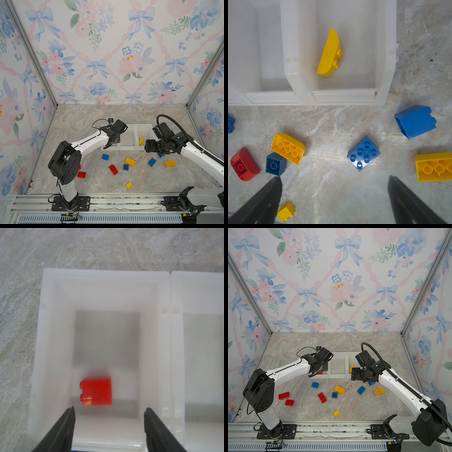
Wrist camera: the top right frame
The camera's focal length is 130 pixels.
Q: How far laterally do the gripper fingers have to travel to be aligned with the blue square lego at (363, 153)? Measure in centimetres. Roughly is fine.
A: right by 4
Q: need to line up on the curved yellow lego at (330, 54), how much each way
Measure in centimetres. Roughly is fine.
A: left by 1 and up by 8
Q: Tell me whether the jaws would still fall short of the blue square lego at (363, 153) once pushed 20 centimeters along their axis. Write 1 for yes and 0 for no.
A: 0
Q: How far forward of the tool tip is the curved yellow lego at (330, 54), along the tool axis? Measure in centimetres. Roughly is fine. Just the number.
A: 14
